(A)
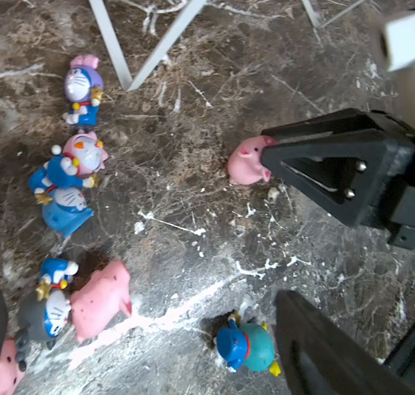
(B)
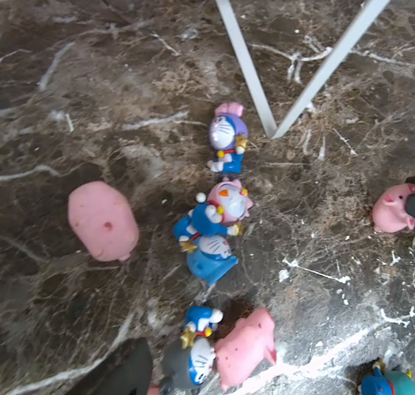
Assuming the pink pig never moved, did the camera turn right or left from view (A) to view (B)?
left
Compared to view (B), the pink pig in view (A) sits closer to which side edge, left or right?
left
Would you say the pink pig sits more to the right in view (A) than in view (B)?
no
